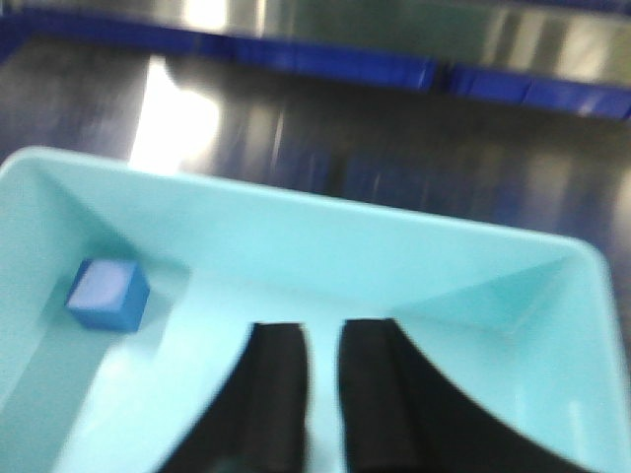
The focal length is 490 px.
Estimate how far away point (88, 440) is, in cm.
28.8
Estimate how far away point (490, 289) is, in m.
0.297
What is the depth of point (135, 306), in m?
0.323
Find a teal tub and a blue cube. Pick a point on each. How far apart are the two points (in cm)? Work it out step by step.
Teal tub: at (296, 240), depth ~ 29.2 cm
Blue cube: at (109, 293), depth ~ 30.9 cm
Difference in the image plane ~ 12.3 cm
Depth difference = 30.9 - 29.2 = 1.7 cm
Distance = sqrt(difference in the image plane**2 + depth difference**2) = sqrt(12.3**2 + 1.7**2) = 12.4 cm
